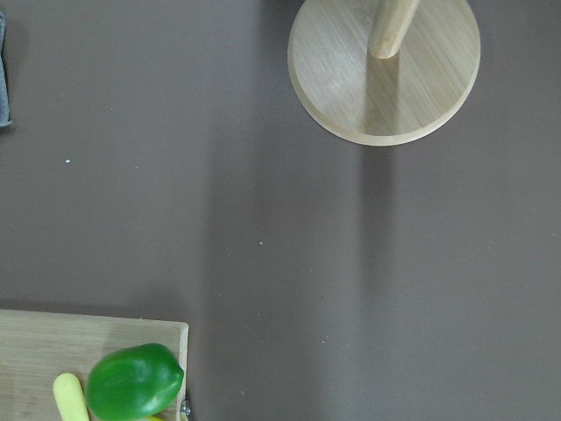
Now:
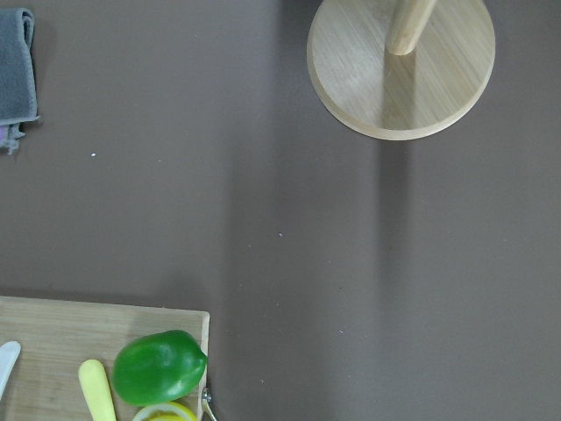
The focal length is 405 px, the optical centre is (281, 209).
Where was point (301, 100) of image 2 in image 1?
[282, 104]
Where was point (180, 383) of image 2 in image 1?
[155, 399]
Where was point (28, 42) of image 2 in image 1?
[0, 44]
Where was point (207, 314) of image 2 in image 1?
[185, 325]
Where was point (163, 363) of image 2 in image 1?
[137, 379]
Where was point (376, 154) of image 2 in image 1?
[359, 160]
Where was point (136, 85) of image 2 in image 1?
[112, 88]
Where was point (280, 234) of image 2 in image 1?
[261, 243]
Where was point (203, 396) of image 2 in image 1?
[182, 410]
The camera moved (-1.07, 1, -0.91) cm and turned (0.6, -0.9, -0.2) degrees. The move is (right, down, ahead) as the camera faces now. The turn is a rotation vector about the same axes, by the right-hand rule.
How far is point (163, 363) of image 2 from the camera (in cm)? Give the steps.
Match in image 1: (137, 379)
Lens distortion: small
Without the rotation = (137, 379) rotated by (-0.6, 0.9, 0.2) degrees = (143, 383)
Parallax in x = 143 - 163 = -20 px
Pixels from centre = 143 - 281 = -138 px
Depth = (focal length · move right - pixels from centre · move ahead) / parallax = (405 · (-1.07) - (-138) · (-0.91)) / (-20) = (-433.35 - 125.58) / (-20) = -558.93 / (-20) = 27.9 cm
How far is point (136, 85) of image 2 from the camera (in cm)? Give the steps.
Match in image 1: (112, 88)
Lens distortion: small
Without the rotation = (112, 88) rotated by (-0.6, 0.9, 0.2) degrees = (120, 93)
Parallax in x = 120 - 136 = -16 px
Pixels from centre = 120 - 281 = -161 px
Depth = (focal length · move right - pixels from centre · move ahead) / parallax = (405 · (-1.07) - (-161) · (-0.91)) / (-16) = (-433.35 - 146.51) / (-16) = -579.86 / (-16) = 36.2 cm
